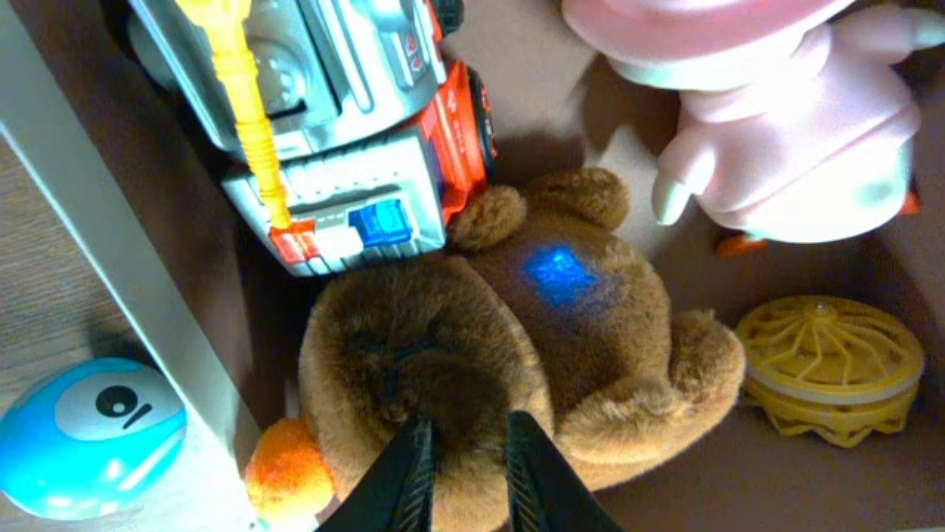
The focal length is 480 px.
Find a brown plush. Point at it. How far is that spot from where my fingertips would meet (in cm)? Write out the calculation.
Where the fingertips would meet: at (469, 437), depth ≈ 9.5 cm
Brown plush: at (523, 324), depth ≈ 11.1 cm
Forward = object depth - fingertip depth = 11.1 - 9.5 = 1.6 cm
Right of the fingertips ≈ 1.2 cm
Down from the fingertips ≈ -2.0 cm
Total distance = √(forward² + right² + down²) = √(1.6² + 1.2² + (-2.0)²) = 2.8 cm
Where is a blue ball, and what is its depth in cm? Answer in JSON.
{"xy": [93, 427], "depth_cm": 16.8}
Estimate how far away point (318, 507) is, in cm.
10.3
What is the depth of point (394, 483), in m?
0.065
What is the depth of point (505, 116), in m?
0.155
